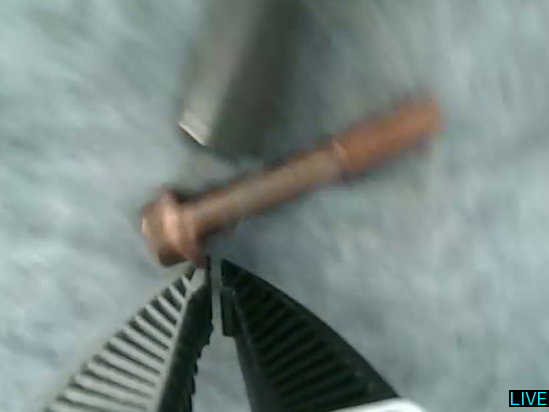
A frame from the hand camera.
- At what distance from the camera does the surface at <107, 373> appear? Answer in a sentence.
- The surface at <107, 373> is at a depth of 8.9 centimetres.
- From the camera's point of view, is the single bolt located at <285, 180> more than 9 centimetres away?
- yes
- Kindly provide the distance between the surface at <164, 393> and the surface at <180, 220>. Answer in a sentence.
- The estimated distance from the surface at <180, 220> to the surface at <164, 393> is 4.0 centimetres.
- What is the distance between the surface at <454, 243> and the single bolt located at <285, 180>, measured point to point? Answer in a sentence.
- As the crow flies, the surface at <454, 243> to the single bolt located at <285, 180> is 4.8 centimetres.
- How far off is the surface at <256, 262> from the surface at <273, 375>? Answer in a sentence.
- Measured in 3D, the distance from the surface at <273, 375> to the surface at <256, 262> is 3.7 centimetres.
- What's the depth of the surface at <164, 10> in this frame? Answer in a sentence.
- The distance between the camera and the surface at <164, 10> comes out to 10.4 centimetres.
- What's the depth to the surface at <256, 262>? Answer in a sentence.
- Looking through the camera, the surface at <256, 262> is about 12.3 centimetres away.
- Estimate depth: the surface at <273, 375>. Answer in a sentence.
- The camera depth at the surface at <273, 375> is 9.2 centimetres.
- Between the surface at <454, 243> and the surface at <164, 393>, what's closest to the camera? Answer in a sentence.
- Between the surface at <454, 243> and the surface at <164, 393>, the one that comes first in depth is the surface at <164, 393>.
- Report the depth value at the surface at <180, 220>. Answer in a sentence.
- The surface at <180, 220> sits 11.1 centimetres from the camera.
